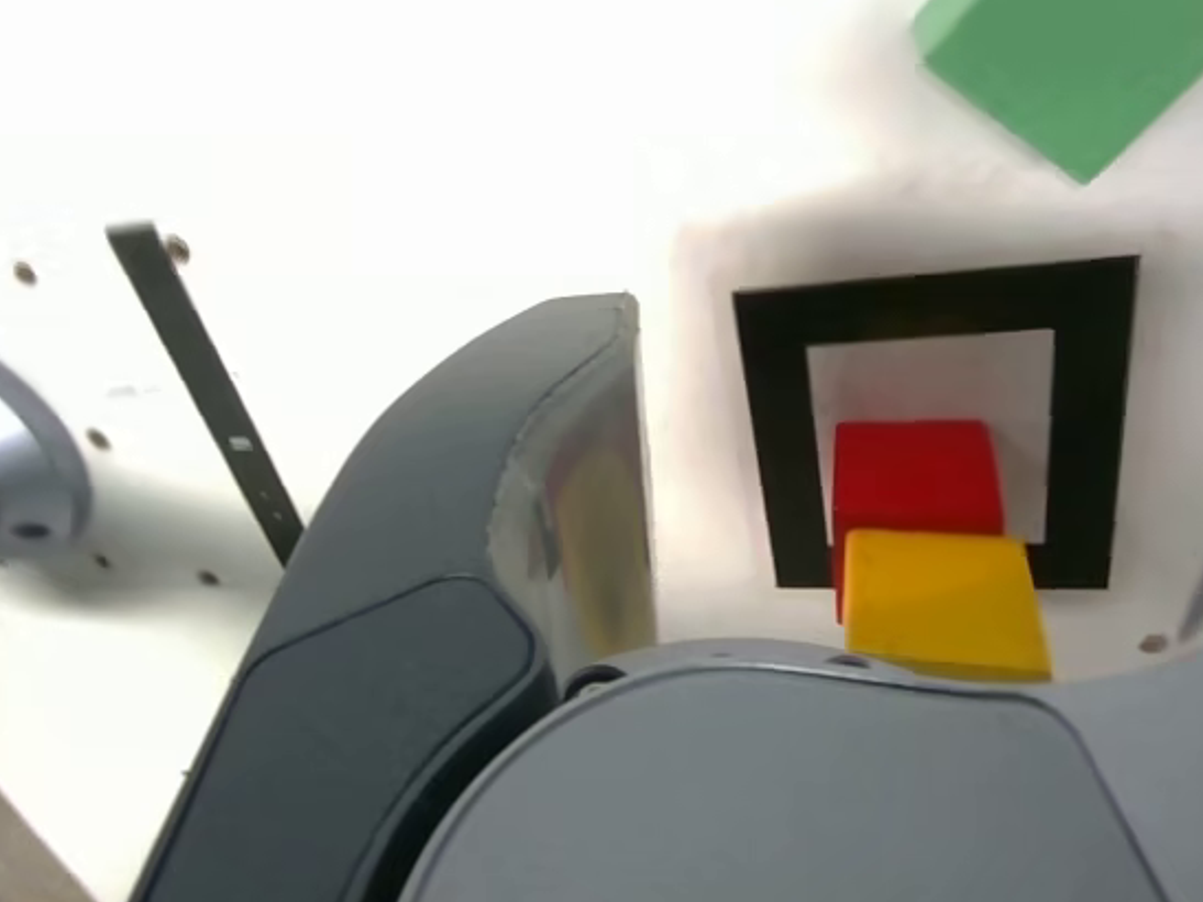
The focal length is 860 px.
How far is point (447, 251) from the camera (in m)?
0.24
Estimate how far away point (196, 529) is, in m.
0.33
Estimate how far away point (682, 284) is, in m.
0.23
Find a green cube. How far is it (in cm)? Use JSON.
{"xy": [1089, 9], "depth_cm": 14.3}
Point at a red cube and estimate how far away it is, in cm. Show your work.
Position in the image: (918, 482)
Opposite edges: (832, 521), (1003, 521)
Size in the image = 1003 - 832 = 171 px
Actual size: about 4.0 cm
Distance = focal length * actual size / size in the image = 860 * 4.0 / 171 = 20.1 cm
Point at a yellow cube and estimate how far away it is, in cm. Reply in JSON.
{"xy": [944, 606], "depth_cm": 18.7}
